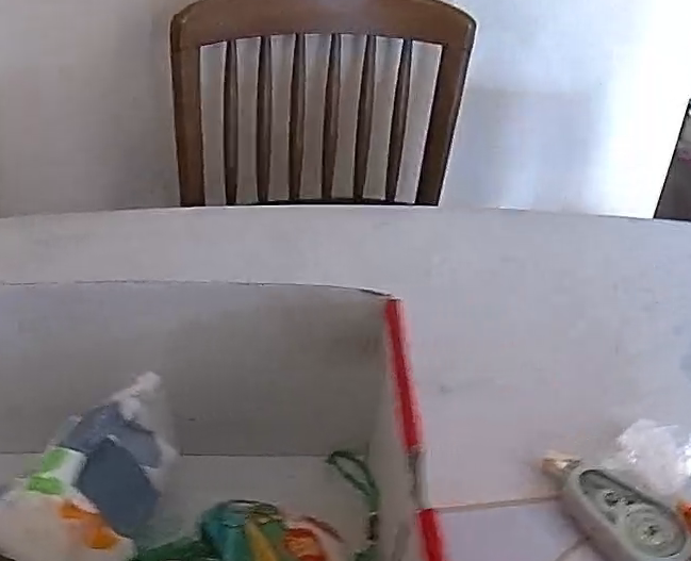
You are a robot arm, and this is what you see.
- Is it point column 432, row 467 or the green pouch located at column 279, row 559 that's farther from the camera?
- Point column 432, row 467.
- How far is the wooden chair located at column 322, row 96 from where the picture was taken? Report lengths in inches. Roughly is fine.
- 48 in.
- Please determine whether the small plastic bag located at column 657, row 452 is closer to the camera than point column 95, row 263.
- Yes.
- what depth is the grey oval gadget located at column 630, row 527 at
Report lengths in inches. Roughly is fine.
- 15 in.
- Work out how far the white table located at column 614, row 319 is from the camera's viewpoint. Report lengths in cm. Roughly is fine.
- 56 cm.
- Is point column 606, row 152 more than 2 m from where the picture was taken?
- No.
